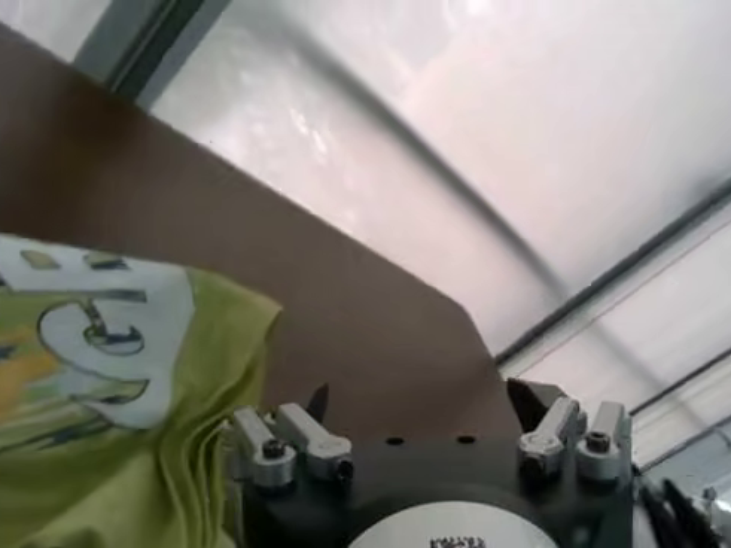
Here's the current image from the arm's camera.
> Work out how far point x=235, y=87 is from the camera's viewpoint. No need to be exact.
About 72 centimeters.
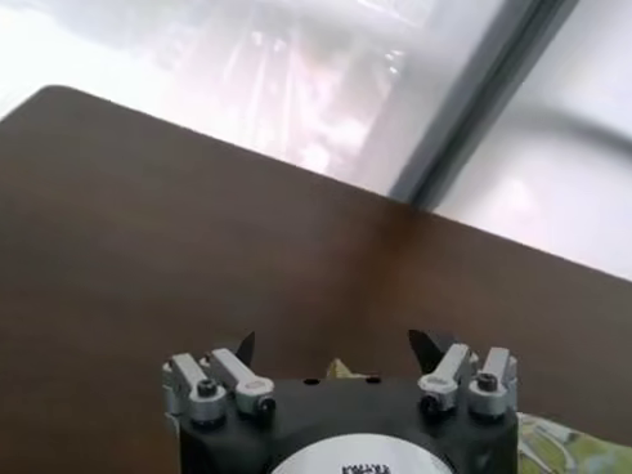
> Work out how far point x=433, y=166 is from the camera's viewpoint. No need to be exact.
About 73 centimeters.
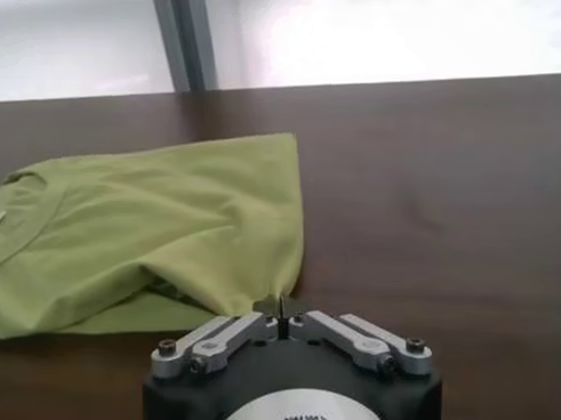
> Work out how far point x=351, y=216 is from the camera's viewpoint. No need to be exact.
About 31 centimeters.
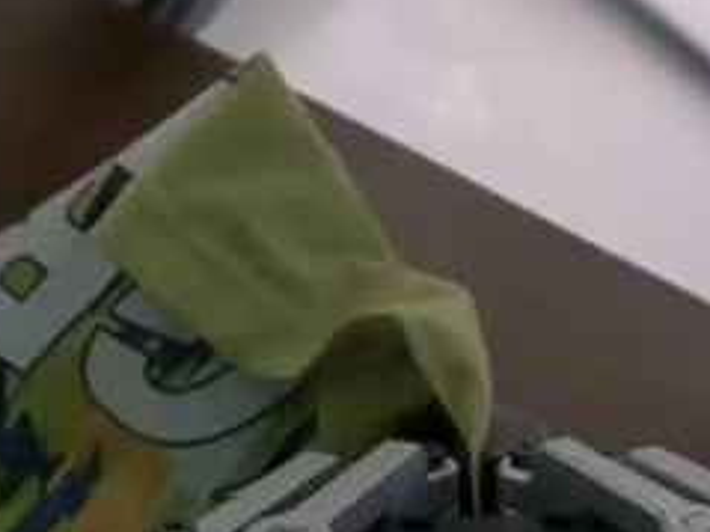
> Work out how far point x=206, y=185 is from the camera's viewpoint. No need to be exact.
About 26 centimeters.
